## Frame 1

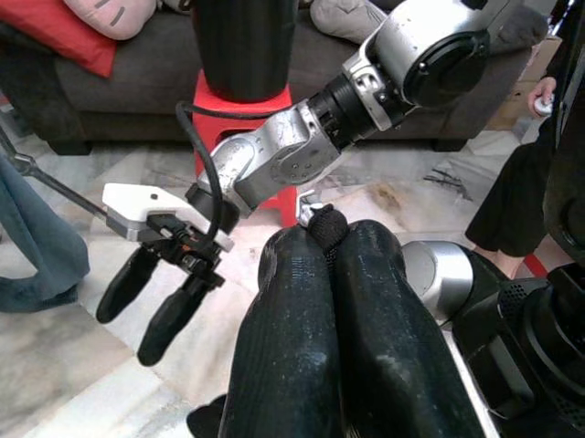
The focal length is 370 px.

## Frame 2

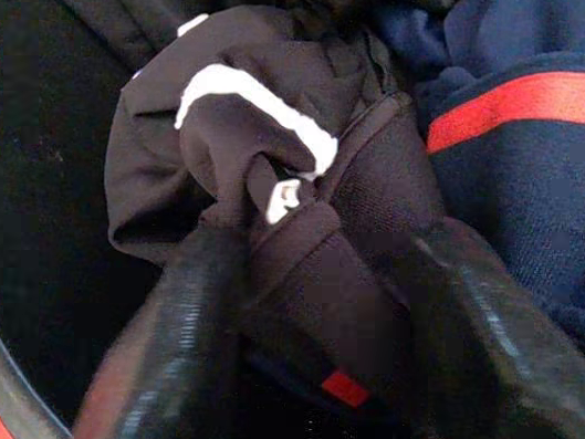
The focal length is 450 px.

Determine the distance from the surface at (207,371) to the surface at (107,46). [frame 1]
0.982 meters.
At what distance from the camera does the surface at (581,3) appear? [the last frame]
0.141 meters.
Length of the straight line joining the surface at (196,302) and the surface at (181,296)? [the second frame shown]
0.002 meters.
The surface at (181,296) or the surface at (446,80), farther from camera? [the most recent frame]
The surface at (446,80).
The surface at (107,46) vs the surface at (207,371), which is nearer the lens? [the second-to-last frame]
The surface at (207,371).
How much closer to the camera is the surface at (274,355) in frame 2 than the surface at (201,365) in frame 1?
0.828 meters.
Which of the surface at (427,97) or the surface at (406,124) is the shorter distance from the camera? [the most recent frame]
The surface at (406,124).
